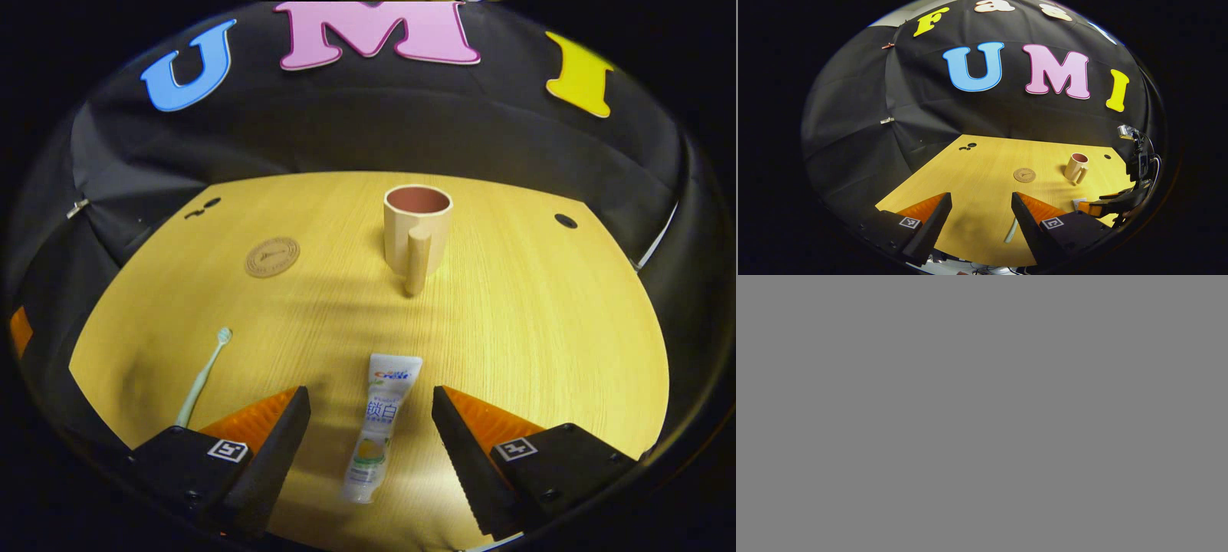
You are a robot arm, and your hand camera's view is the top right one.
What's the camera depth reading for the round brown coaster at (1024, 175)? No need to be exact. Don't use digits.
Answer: Forty-five centimetres
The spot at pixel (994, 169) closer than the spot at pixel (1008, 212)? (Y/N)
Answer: N
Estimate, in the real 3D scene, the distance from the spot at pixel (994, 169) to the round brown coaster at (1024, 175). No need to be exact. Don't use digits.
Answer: Thirteen centimetres
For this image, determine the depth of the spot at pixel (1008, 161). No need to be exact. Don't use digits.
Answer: Fifty-five centimetres
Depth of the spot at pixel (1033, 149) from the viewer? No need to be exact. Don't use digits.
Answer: Sixty-two centimetres
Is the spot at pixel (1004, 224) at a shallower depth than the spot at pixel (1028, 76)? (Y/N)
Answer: Y
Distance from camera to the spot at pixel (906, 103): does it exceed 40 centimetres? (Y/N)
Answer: Y
